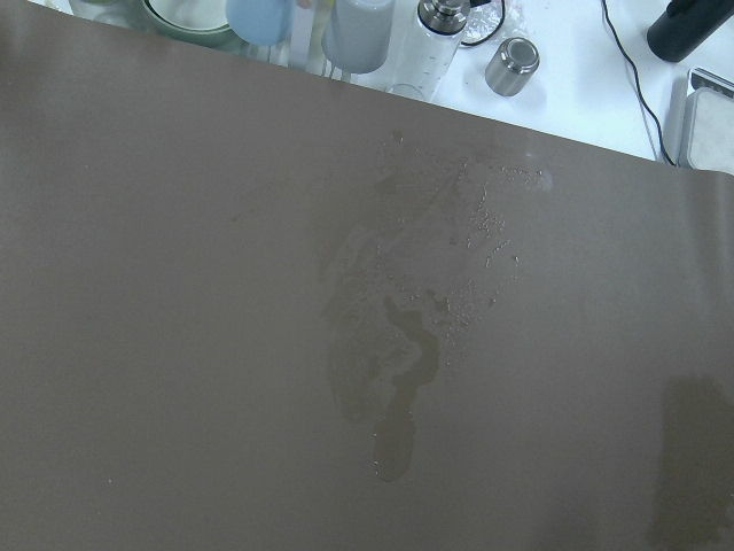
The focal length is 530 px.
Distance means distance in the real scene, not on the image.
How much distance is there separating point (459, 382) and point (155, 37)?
0.447 meters

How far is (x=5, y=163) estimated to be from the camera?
1.530 ft

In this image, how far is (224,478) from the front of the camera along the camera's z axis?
16.98 inches

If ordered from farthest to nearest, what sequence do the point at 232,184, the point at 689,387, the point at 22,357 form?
the point at 689,387, the point at 232,184, the point at 22,357

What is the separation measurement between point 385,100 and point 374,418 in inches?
12.69

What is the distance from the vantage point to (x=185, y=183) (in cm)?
49.4

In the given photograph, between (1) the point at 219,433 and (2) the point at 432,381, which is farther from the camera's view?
(2) the point at 432,381

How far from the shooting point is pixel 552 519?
473 millimetres

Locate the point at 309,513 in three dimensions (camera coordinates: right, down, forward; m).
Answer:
(-0.048, 0.192, 0.436)

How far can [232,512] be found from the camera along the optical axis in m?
0.425

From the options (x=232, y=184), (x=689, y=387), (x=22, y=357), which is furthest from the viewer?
(x=689, y=387)

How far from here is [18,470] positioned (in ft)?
1.328

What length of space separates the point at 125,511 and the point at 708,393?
55.1 cm

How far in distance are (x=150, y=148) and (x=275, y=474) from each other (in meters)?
0.314

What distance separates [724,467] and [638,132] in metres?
0.455

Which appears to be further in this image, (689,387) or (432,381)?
(689,387)

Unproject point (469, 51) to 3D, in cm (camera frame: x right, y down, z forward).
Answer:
(13.9, -31.0, 72.7)

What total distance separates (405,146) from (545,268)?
0.189 metres

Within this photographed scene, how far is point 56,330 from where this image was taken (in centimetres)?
43.7

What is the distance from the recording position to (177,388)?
443mm

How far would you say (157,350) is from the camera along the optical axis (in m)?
0.448

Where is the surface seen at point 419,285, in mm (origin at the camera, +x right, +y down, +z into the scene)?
(49, 6, 511)

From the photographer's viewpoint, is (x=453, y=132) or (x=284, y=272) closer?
(x=284, y=272)
